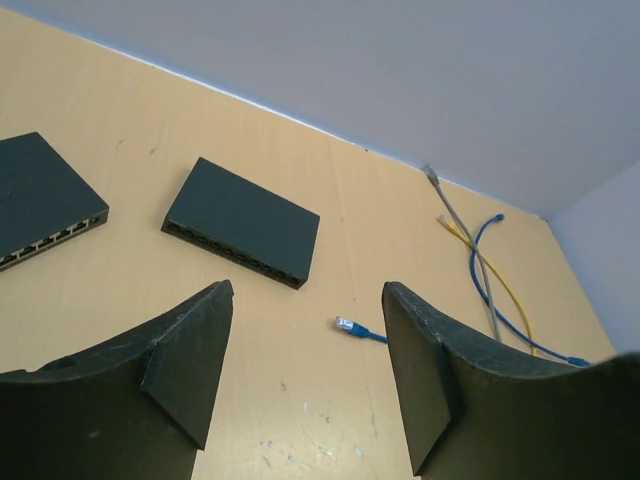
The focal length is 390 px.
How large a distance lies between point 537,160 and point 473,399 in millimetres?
807

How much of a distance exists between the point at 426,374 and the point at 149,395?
0.06 m

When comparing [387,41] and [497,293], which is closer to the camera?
[387,41]

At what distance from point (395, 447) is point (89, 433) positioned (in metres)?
0.38

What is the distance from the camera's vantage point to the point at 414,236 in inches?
23.50

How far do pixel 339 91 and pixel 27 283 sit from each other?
457mm

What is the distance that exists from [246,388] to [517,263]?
572 mm

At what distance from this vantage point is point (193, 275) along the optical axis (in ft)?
1.24

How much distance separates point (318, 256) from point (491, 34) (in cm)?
38.3

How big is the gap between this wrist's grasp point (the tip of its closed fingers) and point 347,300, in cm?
31.6

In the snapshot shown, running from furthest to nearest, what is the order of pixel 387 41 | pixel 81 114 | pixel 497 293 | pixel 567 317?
1. pixel 567 317
2. pixel 497 293
3. pixel 387 41
4. pixel 81 114

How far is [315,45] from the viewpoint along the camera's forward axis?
517 mm

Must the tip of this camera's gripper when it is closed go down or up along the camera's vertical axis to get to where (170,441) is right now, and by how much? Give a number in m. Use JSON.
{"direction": "down", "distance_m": 0.029}

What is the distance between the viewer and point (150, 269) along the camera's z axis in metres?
0.36

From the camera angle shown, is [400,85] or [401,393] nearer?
[401,393]

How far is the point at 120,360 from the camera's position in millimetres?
75

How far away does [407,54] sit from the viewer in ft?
1.77

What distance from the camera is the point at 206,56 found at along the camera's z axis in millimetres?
515

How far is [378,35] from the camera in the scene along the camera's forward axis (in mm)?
513

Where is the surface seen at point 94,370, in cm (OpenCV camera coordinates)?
(-4.0, 2.2, 6.7)

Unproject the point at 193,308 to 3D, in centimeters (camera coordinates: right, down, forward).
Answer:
(-3.7, 1.8, 11.1)

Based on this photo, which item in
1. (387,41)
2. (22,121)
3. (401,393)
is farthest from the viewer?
(387,41)

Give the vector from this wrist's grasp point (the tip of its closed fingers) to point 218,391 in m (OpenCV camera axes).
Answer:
(-0.083, 0.108, 0.183)

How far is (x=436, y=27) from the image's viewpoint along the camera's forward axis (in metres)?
0.51

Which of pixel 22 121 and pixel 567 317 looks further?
pixel 567 317

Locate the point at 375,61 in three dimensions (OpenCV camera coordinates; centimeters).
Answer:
(7.4, -25.7, 54.4)

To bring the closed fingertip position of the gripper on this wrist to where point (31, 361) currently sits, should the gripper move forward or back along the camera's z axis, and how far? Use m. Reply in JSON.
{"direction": "forward", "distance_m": 0.128}
